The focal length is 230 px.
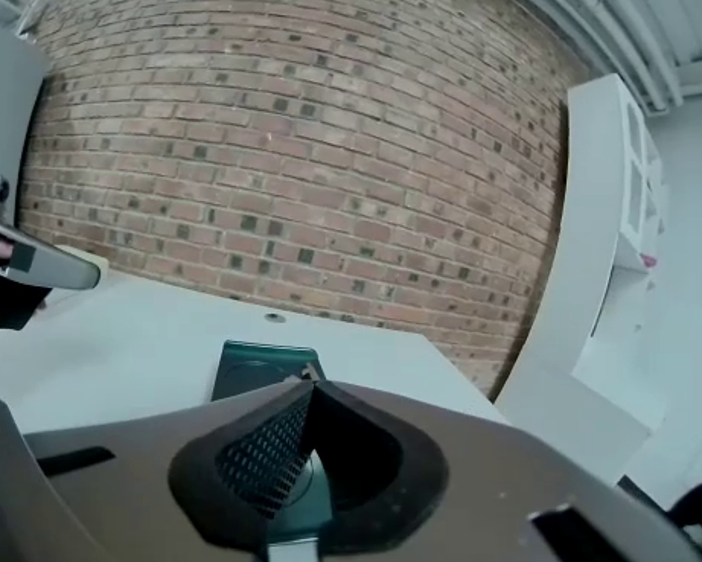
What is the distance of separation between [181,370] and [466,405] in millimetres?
531

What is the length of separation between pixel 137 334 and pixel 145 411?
20.2cm

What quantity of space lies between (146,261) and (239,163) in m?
0.42

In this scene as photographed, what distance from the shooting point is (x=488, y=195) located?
73.8 centimetres

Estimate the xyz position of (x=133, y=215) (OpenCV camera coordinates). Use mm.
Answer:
(-658, -194, 501)

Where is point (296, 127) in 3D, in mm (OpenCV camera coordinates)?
(-146, -434, 554)

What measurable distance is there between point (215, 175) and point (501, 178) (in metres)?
0.96

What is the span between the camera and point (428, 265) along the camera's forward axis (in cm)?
74.8

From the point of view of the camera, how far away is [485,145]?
690 millimetres

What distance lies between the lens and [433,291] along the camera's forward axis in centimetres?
77.6

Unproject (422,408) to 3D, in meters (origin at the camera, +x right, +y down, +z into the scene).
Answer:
(0.027, 0.048, 0.080)

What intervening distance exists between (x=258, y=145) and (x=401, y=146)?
0.42 m

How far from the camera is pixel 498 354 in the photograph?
0.94m

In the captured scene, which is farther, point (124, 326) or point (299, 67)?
point (299, 67)

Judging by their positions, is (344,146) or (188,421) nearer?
(188,421)

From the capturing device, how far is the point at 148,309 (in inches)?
16.34

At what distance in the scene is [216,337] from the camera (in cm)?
42.8

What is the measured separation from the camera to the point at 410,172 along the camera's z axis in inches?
25.94

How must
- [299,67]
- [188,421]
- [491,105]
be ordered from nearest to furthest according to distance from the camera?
[188,421] < [299,67] < [491,105]

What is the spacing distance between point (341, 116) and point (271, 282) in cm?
53.3

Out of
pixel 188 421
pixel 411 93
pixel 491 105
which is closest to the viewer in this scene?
pixel 188 421

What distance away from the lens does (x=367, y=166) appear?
628mm

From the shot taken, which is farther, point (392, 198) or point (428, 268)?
point (428, 268)
